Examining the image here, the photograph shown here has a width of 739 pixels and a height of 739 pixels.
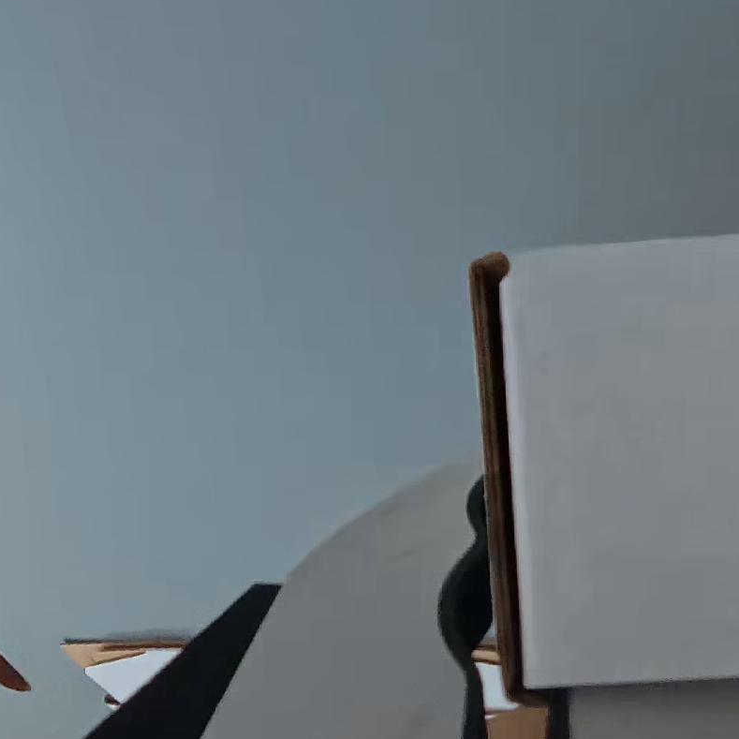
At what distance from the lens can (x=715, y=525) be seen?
72 mm

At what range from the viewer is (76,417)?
0.294 m

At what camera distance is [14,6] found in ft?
0.694

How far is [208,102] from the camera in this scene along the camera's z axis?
0.212 meters

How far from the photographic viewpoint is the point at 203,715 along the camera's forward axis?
0.076 m

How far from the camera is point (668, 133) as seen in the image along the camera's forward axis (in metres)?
0.182

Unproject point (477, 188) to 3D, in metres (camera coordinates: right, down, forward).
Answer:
(0.030, -0.044, 0.204)

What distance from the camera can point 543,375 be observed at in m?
0.083

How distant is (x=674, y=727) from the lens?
0.065 m

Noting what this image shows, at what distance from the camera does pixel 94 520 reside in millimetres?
332

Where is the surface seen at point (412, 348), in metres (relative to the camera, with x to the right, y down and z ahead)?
(0.016, -0.005, 0.239)

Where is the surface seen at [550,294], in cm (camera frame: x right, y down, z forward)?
(2.1, -0.8, 8.6)
